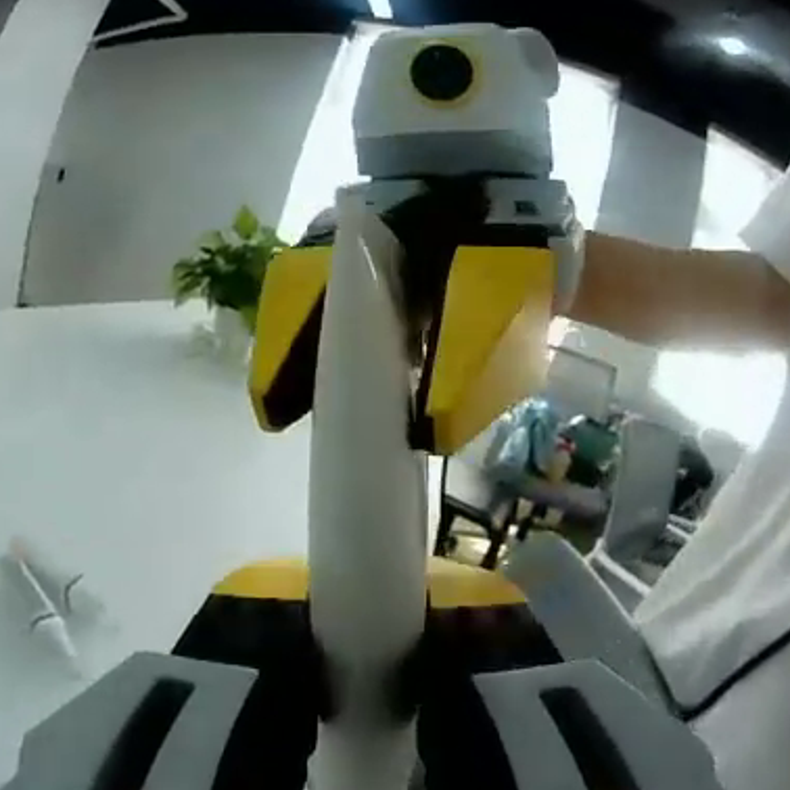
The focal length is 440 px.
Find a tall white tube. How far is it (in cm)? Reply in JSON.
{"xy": [368, 481], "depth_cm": 7.9}
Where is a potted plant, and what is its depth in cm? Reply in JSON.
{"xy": [224, 272], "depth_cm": 102.8}
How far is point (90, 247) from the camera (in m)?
2.651
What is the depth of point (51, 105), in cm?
185.6
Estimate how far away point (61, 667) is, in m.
0.203
